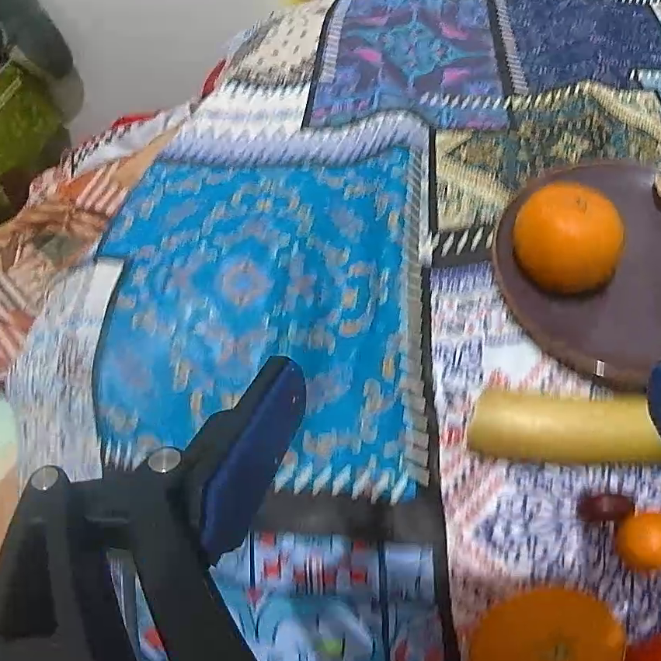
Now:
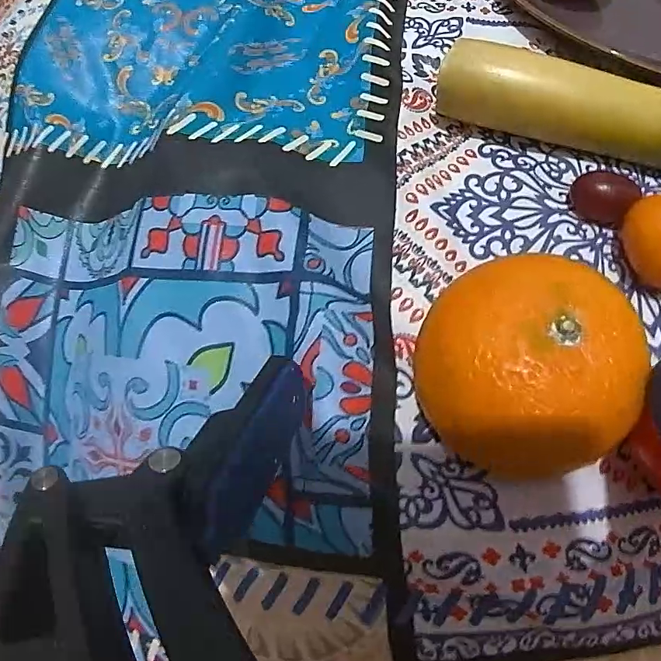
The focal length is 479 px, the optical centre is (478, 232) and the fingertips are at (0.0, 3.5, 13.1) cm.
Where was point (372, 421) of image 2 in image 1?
out of view
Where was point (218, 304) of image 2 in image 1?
[328, 614]
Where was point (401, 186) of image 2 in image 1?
[448, 519]
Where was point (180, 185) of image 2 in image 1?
[281, 525]
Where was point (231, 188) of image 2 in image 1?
[321, 529]
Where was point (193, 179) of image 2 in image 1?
[290, 521]
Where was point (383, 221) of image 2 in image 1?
[438, 550]
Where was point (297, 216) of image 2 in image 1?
[376, 555]
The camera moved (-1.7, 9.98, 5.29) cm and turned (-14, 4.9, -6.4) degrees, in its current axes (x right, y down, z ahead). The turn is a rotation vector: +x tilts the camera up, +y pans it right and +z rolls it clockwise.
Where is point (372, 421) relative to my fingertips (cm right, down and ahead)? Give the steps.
In image 1: out of view, so can't triangulate
Depth ≈ 12.2 cm
Right of the camera ≈ -2.9 cm
Down from the camera ≈ 5.2 cm
Offset = (right, down, depth) - fingertips = (-2.9, 5.2, 12.2) - (0.0, 3.5, 13.1) = (-2.9, 1.7, -0.9) cm
Would closing now pinch that exact spot? maybe
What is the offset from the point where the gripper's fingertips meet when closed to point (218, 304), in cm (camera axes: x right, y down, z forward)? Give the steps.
In image 1: (328, 614)
Lens distortion: too large to triangulate
Depth ≈ 13.4 cm
Right of the camera ≈ -8.2 cm
Down from the camera ≈ 2.3 cm
Offset = (right, down, depth) - fingertips = (-8.2, 2.3, 13.4) - (0.0, 3.5, 13.1) = (-8.2, -1.2, 0.3) cm
Would closing now pinch that exact spot? no
